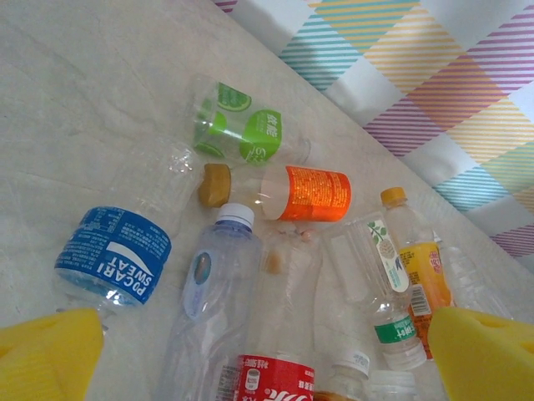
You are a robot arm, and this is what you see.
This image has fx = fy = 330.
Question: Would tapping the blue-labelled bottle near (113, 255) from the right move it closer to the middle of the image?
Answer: No

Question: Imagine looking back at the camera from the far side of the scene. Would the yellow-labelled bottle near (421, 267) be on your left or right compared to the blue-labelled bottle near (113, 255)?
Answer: Left

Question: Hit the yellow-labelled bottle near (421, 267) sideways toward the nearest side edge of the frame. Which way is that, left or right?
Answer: Right

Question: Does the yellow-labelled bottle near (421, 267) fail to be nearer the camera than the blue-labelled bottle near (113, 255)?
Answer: Yes

